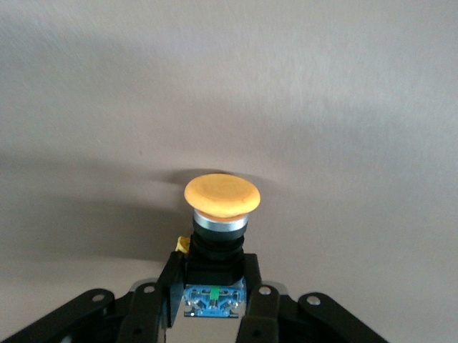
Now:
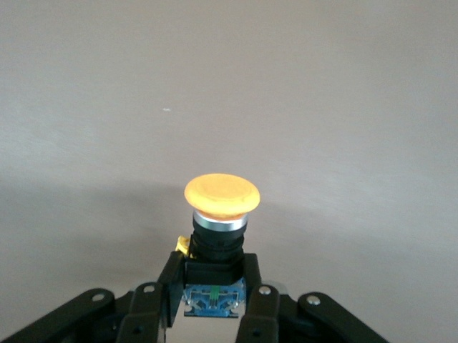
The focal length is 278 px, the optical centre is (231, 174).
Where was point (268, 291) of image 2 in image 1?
on the gripper
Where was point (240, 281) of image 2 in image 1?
moved
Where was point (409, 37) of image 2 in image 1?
out of view
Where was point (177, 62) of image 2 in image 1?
out of view
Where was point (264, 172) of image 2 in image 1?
[372, 93]
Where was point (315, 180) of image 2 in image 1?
[441, 109]
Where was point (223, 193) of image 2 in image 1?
moved
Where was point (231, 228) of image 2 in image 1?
moved
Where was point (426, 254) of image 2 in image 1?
out of view
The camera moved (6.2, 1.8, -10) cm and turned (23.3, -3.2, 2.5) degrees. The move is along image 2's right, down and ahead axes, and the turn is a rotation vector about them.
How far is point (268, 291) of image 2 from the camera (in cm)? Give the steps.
Match in image 1: it moves with the camera, so can't triangulate
Depth by eye ≈ 11.6 cm
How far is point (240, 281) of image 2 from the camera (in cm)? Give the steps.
Match in image 1: it moved, so can't triangulate
Depth by eye ≈ 15.0 cm
